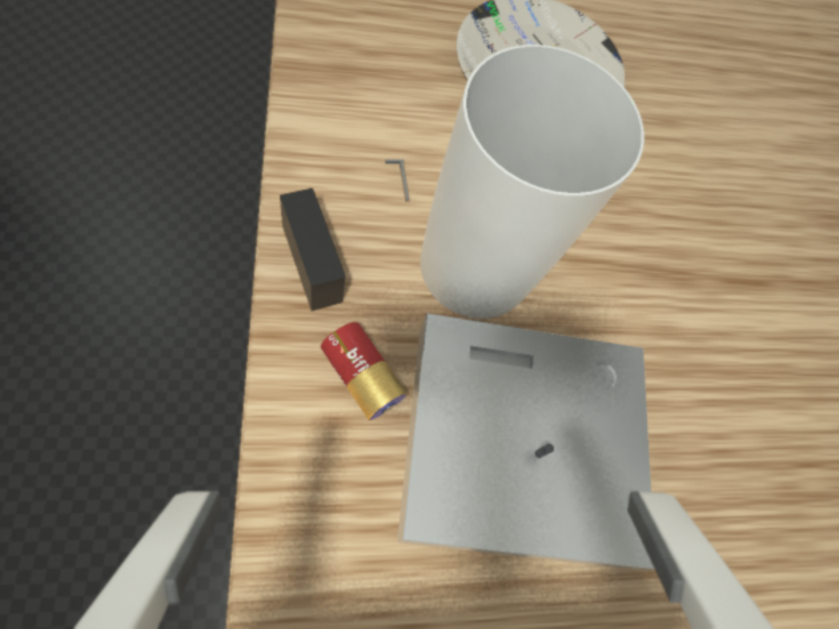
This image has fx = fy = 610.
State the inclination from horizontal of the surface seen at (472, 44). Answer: 21°
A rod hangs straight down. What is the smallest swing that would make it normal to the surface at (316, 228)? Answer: 0°
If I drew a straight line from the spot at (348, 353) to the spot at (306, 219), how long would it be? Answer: 3.2 inches
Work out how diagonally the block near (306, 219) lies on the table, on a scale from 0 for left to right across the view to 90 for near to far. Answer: 69°
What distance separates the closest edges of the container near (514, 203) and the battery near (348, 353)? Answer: 2.1 inches
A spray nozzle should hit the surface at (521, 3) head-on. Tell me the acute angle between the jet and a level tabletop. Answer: 69°
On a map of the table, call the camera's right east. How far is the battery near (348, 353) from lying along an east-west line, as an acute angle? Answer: 55°
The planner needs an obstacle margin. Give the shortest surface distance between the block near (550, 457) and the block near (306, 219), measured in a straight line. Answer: 2.0 inches
